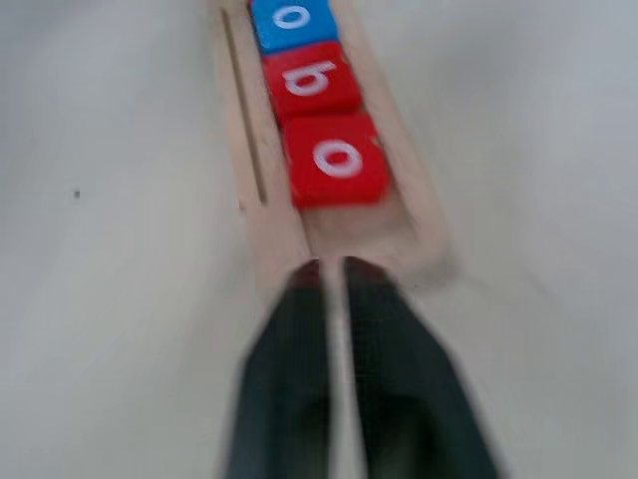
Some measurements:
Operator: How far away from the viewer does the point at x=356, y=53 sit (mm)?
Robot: around 150 mm
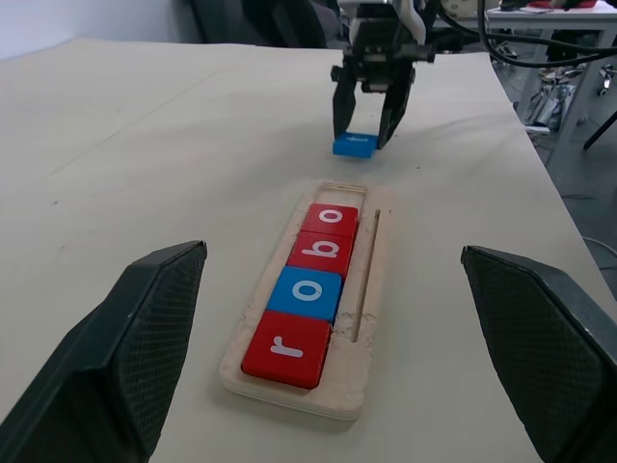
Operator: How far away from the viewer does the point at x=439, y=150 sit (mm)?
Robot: around 318 mm
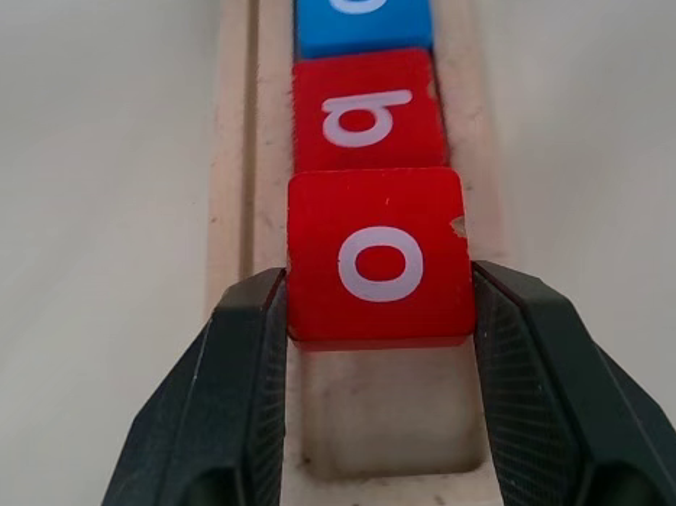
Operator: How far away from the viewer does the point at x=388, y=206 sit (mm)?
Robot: around 99 mm
